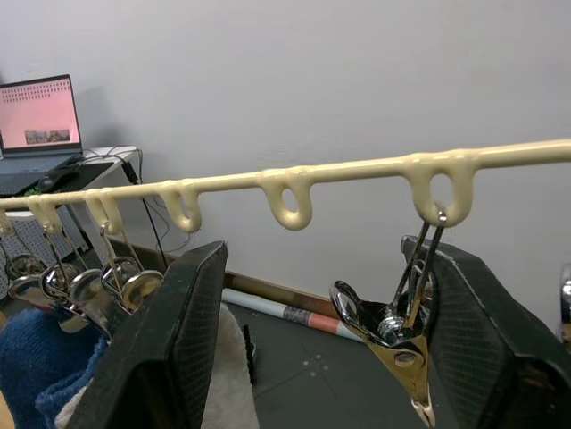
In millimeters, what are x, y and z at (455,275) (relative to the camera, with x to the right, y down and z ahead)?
(37, 14, 76)

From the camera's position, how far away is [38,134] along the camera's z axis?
105.8 centimetres

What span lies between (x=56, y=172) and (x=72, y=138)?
0.496 feet

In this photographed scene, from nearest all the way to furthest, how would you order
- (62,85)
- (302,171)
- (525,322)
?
1. (525,322)
2. (302,171)
3. (62,85)

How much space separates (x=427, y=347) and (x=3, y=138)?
1.393 m

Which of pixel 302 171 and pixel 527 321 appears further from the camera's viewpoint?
pixel 302 171

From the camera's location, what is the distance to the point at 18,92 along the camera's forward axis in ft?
3.432

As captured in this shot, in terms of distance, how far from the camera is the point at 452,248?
0.083 m

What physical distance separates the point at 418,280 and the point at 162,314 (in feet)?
0.208

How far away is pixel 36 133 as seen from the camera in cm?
106.0

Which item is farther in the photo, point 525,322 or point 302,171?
point 302,171

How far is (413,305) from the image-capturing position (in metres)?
0.094

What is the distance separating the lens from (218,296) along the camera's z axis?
3.58 inches

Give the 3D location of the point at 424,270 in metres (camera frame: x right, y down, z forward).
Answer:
(0.035, 0.015, 0.088)

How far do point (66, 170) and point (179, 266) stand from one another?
1021 millimetres

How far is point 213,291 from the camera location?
8.6 centimetres

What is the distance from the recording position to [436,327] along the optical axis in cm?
8.3

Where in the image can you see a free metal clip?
[393,334]
